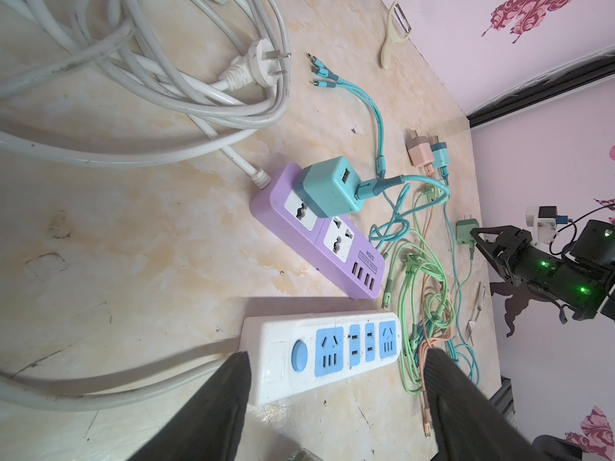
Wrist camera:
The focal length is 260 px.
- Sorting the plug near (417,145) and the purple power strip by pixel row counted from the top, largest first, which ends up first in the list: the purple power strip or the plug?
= the purple power strip
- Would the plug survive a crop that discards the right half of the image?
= no
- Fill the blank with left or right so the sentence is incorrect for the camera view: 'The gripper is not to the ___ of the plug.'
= left
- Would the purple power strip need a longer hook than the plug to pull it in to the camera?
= no
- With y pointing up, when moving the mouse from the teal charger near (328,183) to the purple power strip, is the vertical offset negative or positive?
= negative
